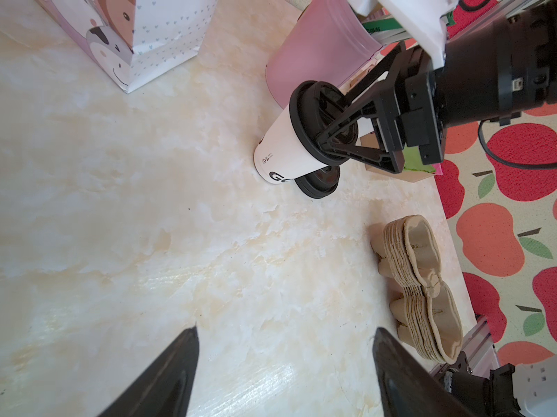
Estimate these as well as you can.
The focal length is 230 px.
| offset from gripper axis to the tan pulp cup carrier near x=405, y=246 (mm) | right by 189 and down by 127 |
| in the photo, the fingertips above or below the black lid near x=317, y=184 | below |
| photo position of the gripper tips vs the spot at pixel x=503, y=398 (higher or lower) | higher |
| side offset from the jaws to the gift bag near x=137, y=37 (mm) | left by 121 |
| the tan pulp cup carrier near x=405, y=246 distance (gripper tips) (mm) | 324 |
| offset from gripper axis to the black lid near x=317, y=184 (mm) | right by 52 and down by 45 |
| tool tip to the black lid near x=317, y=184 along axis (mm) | 268 |
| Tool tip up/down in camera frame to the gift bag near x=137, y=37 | up |
